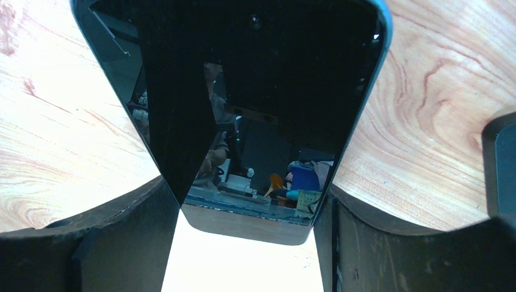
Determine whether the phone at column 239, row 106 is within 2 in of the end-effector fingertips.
No
